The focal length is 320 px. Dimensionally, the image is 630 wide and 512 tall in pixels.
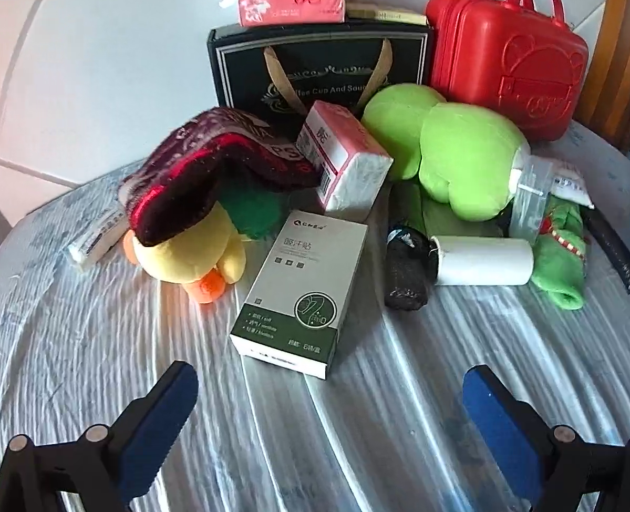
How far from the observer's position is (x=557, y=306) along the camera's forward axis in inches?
10.46

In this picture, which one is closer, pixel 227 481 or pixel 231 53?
pixel 227 481

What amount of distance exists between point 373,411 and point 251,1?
1.381ft

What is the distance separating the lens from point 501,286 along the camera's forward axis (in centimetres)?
28.5

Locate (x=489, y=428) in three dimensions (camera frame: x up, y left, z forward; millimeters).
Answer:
(-56, -57, 83)

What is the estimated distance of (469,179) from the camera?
29.6cm

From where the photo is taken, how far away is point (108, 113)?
1.314 ft

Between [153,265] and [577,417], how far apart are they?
385 mm

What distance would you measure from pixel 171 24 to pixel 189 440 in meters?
0.506

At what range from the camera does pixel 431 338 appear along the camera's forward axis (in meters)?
0.258

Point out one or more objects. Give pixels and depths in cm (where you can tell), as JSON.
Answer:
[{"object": "round table", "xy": [276, 469], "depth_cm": 19.6}, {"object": "black tube", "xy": [615, 248]}, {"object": "green sock", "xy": [559, 254], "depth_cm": 27.6}, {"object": "black gift box", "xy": [318, 64], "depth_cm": 34.0}, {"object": "red toy suitcase", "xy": [507, 54], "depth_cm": 29.5}, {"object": "dark red knit hat", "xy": [213, 159], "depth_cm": 20.3}]

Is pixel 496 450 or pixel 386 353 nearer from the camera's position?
pixel 496 450

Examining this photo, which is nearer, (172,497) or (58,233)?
(172,497)

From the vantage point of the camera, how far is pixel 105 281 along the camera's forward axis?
1.035ft

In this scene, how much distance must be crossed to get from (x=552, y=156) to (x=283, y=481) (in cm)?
61.9

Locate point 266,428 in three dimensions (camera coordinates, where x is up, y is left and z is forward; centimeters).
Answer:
(-12.9, 3.8, 21.7)

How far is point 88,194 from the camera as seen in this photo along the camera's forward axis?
1.414ft

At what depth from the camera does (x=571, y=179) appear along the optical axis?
0.321 meters
